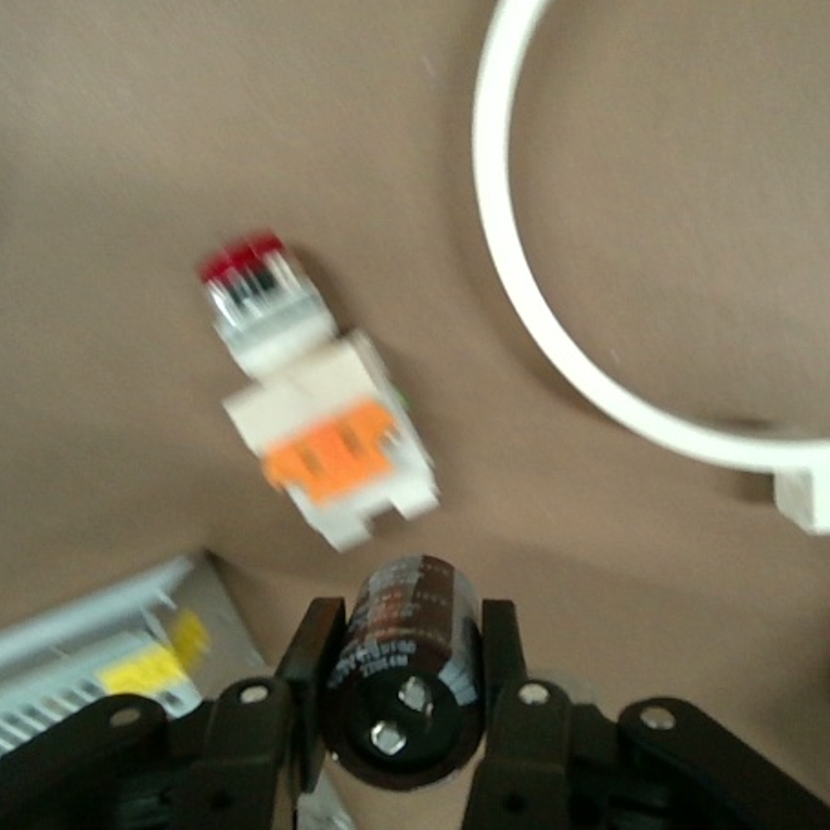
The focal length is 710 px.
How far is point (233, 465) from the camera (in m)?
0.209
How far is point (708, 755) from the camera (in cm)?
10.1
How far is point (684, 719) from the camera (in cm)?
10.9
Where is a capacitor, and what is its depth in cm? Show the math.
Location: (403, 693)
Endpoints: (331, 672), (479, 672)
Apparent span = 479 − 331 = 148 px
Real span ≈ 2.7 cm
Distance from the camera = focal length × real span / apparent span = 710 × 2.7 / 148 = 13.0 cm
